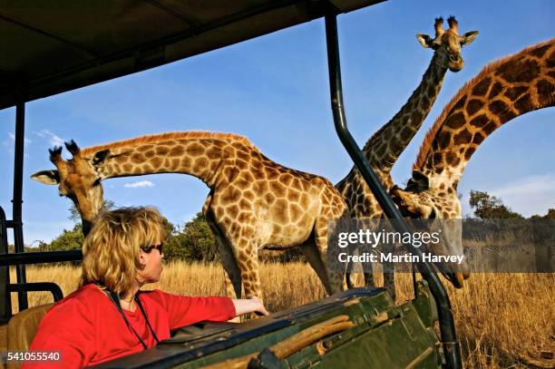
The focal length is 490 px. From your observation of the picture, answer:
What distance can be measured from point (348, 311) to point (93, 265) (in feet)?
2.62

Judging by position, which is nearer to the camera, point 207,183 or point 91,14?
point 91,14

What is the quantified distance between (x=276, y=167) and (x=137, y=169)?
1.34 metres

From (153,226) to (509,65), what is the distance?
186 inches

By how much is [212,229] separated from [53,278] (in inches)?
253

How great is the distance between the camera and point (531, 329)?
5.05 m

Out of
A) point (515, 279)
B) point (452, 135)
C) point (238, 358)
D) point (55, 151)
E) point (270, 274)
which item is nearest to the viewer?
point (238, 358)

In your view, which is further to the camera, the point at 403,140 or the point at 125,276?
the point at 403,140

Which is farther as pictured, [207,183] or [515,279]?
[515,279]

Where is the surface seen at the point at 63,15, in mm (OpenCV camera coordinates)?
(-1045, -822, 2412)

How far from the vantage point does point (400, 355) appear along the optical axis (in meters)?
1.61

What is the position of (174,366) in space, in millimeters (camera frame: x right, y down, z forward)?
(-195, 345, 937)

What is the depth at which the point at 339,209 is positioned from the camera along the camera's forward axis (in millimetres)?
4742

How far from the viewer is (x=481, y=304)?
6047 mm

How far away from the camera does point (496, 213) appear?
2358 centimetres

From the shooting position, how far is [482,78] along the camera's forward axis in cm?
520

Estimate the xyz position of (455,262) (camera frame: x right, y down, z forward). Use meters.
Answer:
(1.51, 0.66, 4.20)

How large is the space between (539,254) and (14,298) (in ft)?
34.9

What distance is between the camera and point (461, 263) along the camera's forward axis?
421cm

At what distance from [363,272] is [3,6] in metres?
3.84

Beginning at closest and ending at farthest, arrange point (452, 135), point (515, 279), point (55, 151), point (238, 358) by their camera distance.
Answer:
1. point (238, 358)
2. point (55, 151)
3. point (452, 135)
4. point (515, 279)

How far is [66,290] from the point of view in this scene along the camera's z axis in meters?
8.57

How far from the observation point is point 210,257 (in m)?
13.5
